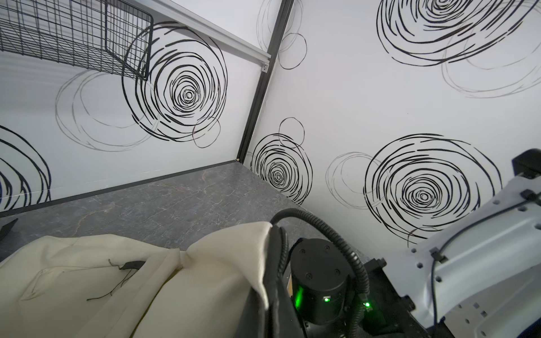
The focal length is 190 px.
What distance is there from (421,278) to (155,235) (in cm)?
47.7

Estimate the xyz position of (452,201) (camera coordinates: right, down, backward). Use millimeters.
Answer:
(526, 81, -538)

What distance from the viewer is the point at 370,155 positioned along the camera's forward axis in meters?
0.632

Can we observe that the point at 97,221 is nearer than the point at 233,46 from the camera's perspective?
Yes

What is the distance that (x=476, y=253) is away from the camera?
0.180m

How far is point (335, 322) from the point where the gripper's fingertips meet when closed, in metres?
0.154

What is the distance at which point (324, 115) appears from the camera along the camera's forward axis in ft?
2.271

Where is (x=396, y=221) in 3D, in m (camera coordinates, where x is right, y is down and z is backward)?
(0.421, 0.156, -0.621)

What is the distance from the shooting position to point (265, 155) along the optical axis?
2.839 feet

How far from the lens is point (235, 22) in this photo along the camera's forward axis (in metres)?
0.576

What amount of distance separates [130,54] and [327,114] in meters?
0.588

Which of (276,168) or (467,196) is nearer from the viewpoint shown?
(467,196)

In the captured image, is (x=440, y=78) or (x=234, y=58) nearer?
(x=440, y=78)

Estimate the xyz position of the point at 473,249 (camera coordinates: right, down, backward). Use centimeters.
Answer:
(19.8, 7.1, -18.2)

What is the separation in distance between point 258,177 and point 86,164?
53.8cm

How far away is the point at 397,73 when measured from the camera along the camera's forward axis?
55.7cm

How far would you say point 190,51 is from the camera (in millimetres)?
522

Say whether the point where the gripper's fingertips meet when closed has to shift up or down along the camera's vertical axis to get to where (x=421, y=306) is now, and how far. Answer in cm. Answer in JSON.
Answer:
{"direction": "down", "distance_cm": 7.5}

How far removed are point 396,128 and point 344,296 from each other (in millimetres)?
565

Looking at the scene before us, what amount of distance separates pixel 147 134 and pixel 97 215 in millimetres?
228

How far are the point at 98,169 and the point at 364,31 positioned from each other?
2.753 ft

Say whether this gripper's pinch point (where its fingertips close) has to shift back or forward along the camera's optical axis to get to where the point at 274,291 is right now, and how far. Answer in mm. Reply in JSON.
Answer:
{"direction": "back", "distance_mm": 20}

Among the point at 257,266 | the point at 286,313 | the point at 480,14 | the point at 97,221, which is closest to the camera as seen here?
the point at 286,313

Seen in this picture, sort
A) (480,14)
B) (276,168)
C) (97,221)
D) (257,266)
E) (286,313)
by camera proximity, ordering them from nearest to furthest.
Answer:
(286,313), (257,266), (97,221), (480,14), (276,168)

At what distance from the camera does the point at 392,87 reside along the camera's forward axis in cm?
56.9

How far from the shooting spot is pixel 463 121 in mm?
499

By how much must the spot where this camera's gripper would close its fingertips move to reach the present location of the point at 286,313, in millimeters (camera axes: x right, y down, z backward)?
(6, -4, 29)
